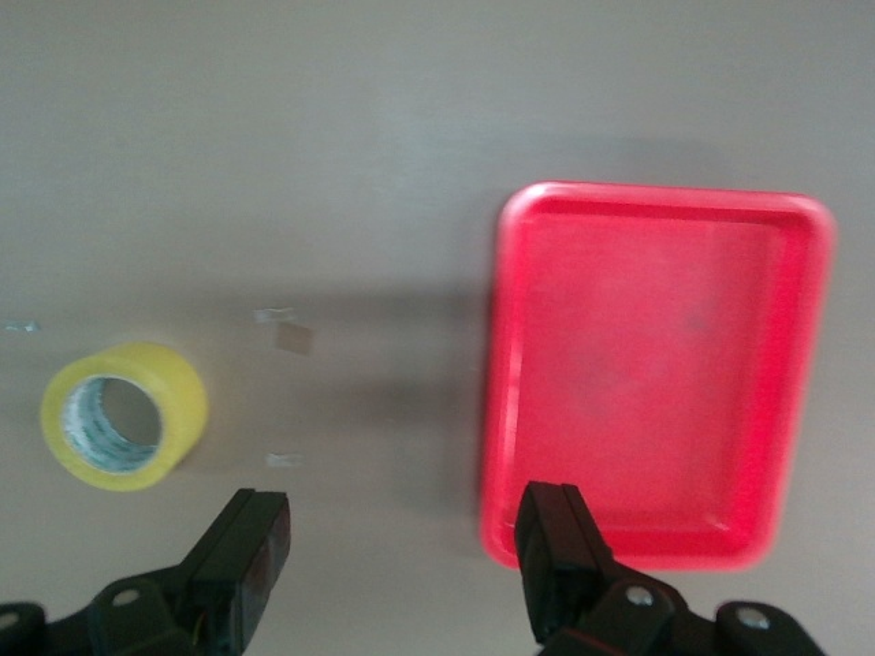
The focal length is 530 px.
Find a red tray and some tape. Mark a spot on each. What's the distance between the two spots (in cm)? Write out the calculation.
Red tray: at (655, 197), depth ≈ 41.2 cm
Tape: at (122, 414), depth ≈ 45.4 cm
Difference in the image plane ≈ 47.8 cm
Depth difference = 45.4 - 41.2 = 4.2 cm
Distance = √(difference in the image plane² + depth difference²) = √(47.8² + 4.2²) = 48.0 cm
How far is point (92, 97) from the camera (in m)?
0.399
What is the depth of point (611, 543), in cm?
48.4
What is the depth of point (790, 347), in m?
0.439
